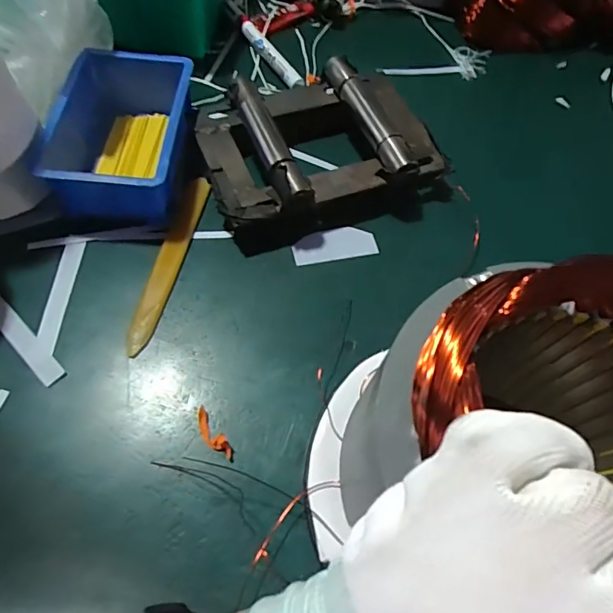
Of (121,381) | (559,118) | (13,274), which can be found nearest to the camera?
(121,381)

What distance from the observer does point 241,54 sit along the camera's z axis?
0.506 metres

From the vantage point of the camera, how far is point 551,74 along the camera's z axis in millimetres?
543

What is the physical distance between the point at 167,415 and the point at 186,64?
0.975ft

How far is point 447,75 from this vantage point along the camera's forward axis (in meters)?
0.519

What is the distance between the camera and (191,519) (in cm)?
29.4

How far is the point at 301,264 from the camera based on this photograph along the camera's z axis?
0.386 m

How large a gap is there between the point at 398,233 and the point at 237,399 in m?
0.197

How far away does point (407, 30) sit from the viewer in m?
0.549

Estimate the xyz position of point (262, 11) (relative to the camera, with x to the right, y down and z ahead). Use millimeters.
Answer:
(-51, -338, 540)

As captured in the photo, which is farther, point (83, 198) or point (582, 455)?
point (83, 198)

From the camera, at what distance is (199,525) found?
29.3cm

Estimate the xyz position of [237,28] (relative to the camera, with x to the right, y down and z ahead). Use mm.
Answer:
(-77, -306, 518)

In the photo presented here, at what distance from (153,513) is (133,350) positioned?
4.42 inches

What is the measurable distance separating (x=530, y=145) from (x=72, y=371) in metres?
0.474

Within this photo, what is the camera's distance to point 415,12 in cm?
56.7

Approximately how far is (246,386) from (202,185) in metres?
0.183

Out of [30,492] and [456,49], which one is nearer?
[30,492]

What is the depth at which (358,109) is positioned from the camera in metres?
0.411

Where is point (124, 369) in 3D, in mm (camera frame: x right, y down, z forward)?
(-129, 45, 334)

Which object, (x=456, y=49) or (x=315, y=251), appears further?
(x=456, y=49)

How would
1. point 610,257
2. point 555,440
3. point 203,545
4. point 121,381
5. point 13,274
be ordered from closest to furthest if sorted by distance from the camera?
point 555,440 < point 610,257 < point 203,545 < point 121,381 < point 13,274

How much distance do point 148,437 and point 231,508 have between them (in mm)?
72
